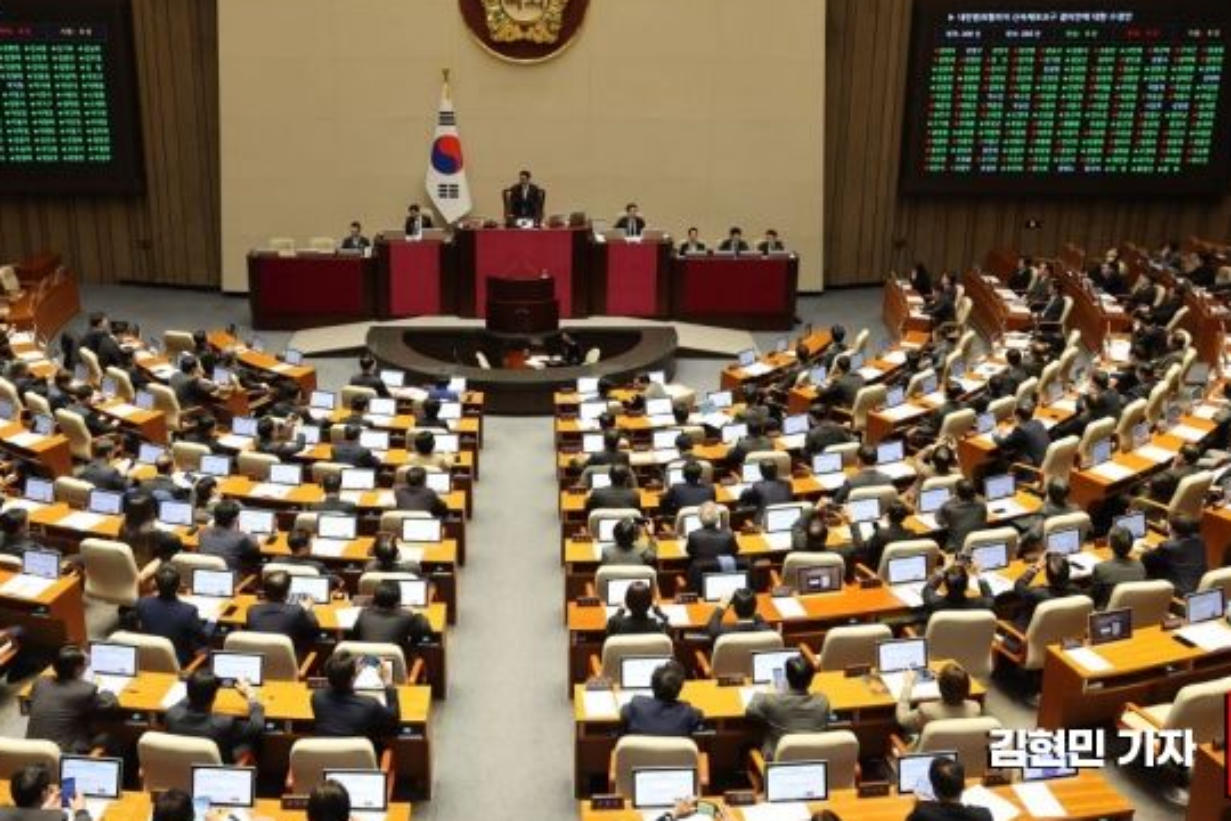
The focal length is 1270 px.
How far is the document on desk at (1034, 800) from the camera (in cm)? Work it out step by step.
Opposite edges: (1009, 785), (1067, 813)
Actual size ≈ 32.5 cm
Apparent size = √((1067 − 1009)² + (813 − 785)²) = 64 px
Depth = focal length × actual size ÷ apparent size = 1270 × 32.5 ÷ 64 = 644.9 cm
